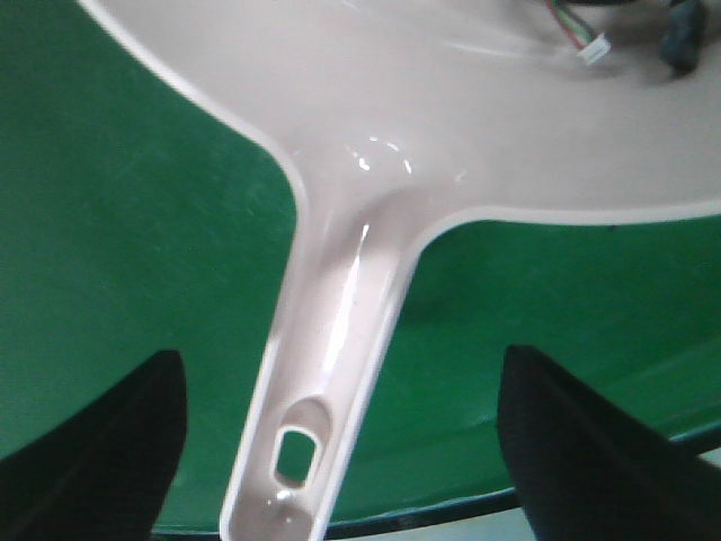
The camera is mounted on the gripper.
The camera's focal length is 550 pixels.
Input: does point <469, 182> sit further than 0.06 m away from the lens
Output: Yes
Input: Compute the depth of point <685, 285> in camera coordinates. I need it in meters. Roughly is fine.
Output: 0.18 m
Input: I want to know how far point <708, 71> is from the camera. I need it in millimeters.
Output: 128 mm
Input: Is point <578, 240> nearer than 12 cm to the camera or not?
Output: No
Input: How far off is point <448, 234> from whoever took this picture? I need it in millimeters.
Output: 201 mm
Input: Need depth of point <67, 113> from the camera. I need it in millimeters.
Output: 219 mm
